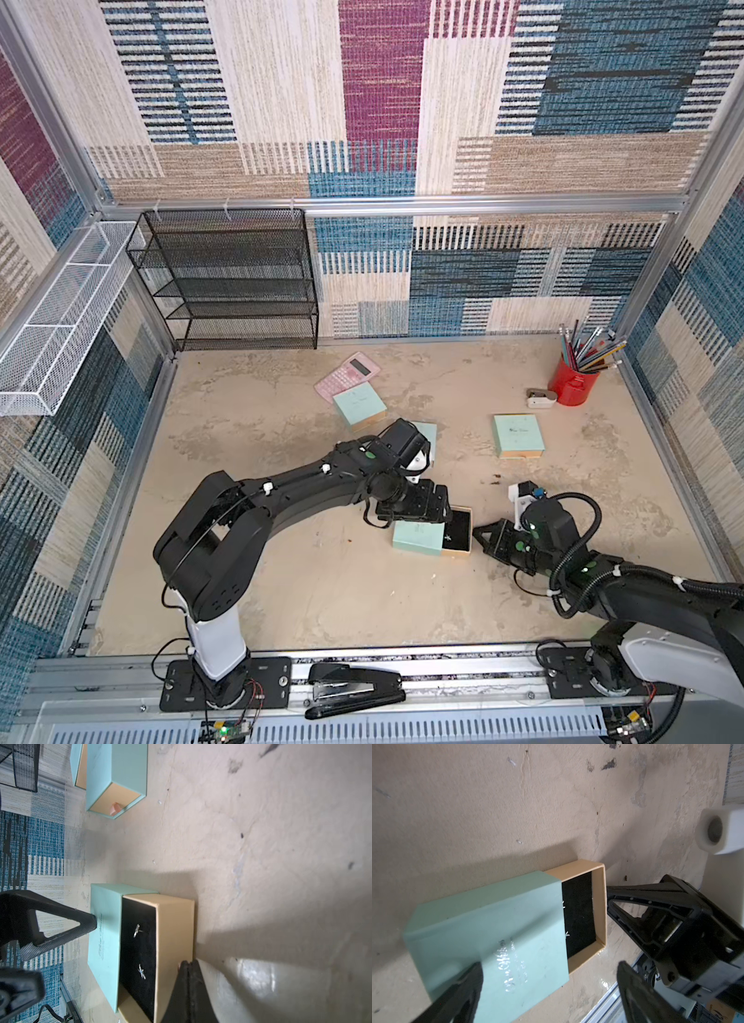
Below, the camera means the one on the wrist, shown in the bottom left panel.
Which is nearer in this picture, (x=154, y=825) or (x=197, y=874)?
(x=197, y=874)

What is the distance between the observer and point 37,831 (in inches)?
24.60

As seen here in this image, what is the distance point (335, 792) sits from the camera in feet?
0.206

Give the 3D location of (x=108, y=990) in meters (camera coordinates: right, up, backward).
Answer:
(-0.069, -0.089, -0.142)

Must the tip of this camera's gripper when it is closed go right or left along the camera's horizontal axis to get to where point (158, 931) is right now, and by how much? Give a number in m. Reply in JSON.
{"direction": "left", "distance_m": 0.019}

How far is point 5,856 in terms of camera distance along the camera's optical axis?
560mm

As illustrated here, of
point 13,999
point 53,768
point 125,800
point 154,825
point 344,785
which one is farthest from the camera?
point 53,768

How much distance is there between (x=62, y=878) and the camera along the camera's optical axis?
66.4 cm

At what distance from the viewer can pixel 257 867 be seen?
0.084m

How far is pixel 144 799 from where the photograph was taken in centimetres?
17.1

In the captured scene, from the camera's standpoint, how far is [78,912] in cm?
17.3

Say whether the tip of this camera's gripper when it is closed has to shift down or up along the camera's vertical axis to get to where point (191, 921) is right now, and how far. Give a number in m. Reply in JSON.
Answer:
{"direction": "up", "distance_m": 0.025}

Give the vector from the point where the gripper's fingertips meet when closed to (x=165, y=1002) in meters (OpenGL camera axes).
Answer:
(-0.016, -0.025, -0.011)

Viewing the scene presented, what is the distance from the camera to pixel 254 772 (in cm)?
8.6

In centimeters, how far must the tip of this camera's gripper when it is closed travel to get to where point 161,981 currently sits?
2.1

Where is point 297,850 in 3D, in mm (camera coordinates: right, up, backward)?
(52, 14, -72)

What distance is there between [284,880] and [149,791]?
155 mm

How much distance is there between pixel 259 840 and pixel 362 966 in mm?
63

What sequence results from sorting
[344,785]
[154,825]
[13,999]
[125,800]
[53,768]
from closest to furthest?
[344,785], [13,999], [154,825], [125,800], [53,768]

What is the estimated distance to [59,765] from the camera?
0.616 metres

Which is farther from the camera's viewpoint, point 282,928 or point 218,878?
point 218,878

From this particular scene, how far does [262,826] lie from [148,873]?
11.5cm

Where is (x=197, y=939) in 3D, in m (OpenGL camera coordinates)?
(0.009, -0.038, -0.115)

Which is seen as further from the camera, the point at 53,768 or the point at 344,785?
the point at 53,768

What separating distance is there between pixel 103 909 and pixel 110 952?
1.54 inches

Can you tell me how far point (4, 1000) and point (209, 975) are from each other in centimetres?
11.9

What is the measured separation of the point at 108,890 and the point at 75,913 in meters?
0.058
